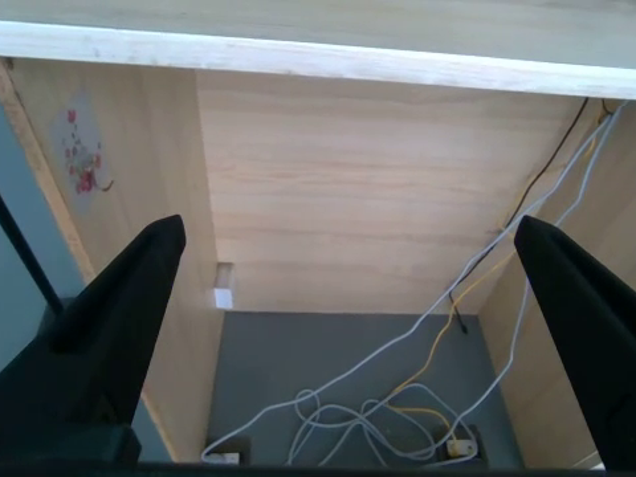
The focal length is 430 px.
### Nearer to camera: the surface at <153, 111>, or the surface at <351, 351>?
surface at <153, 111>

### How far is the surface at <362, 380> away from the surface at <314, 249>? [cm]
35.9

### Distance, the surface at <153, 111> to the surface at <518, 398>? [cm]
102.3

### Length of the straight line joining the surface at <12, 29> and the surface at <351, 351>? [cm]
107.0

